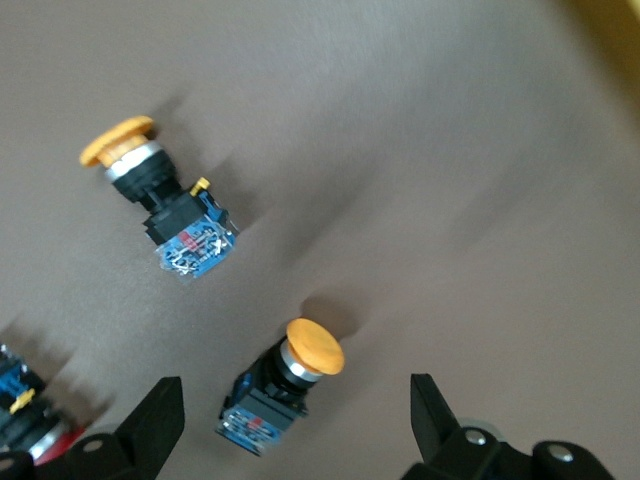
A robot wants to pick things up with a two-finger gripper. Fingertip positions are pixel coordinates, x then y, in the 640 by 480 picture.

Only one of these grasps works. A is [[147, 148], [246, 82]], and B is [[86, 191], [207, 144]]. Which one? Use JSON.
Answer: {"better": "B", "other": "finger_hits_object"}

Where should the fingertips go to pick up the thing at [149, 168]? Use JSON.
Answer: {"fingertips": [[135, 223], [227, 162]]}

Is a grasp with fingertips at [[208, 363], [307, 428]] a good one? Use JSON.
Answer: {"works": true}

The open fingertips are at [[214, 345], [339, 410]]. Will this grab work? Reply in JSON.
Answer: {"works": true}

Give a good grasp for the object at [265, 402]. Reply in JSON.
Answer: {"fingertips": [[237, 352], [321, 404]]}

